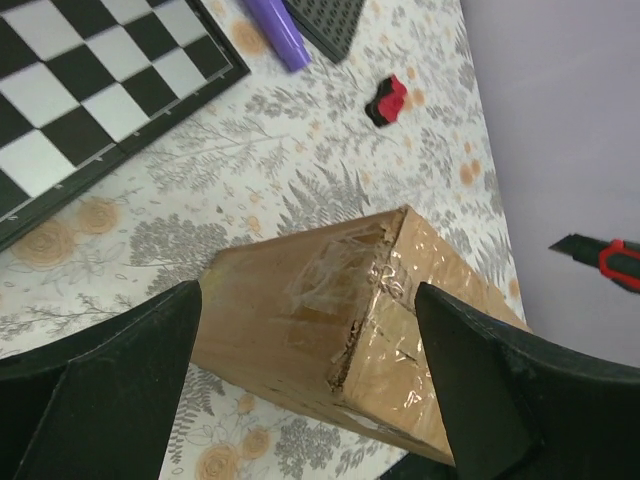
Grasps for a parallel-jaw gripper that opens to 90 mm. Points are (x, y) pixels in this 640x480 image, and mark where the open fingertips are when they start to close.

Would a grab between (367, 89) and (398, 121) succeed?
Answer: Yes

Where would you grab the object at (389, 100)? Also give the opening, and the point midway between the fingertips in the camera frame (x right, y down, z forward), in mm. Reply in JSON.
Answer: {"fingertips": [[364, 85], [401, 120]], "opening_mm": 80, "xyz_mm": [100, -194, 542]}

